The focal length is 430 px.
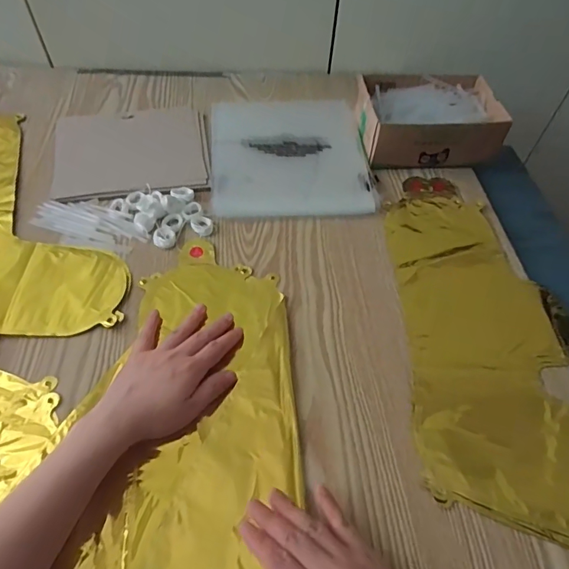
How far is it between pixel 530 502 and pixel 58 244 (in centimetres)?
54.6

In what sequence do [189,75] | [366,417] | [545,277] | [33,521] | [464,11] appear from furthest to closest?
1. [464,11]
2. [189,75]
3. [545,277]
4. [366,417]
5. [33,521]

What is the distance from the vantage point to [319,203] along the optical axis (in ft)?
1.85

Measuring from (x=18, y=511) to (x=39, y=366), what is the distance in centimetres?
14.9

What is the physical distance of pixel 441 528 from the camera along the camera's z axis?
1.152 feet

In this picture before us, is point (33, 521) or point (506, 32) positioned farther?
point (506, 32)

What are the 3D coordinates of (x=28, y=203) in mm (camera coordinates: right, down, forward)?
(-321, -101, 540)

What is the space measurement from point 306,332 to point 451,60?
796 mm

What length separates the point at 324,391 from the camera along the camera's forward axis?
1.359ft

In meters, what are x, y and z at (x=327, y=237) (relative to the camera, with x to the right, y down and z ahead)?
(0.053, -0.058, 0.533)

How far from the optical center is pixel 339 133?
636mm

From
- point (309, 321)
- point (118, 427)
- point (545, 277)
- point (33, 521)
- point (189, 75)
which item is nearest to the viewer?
point (33, 521)

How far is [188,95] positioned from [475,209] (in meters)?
0.47

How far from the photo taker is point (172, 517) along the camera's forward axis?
345mm

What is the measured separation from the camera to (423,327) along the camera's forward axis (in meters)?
0.46

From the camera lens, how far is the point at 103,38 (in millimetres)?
788

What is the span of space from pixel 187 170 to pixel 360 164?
257mm

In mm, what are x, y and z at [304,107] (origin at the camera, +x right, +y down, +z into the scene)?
(32, -274, 671)

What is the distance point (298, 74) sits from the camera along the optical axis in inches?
30.84

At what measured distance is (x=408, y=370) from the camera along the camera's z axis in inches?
16.89

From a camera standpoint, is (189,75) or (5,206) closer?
(5,206)

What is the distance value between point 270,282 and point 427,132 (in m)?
0.30

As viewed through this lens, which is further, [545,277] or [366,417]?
[545,277]
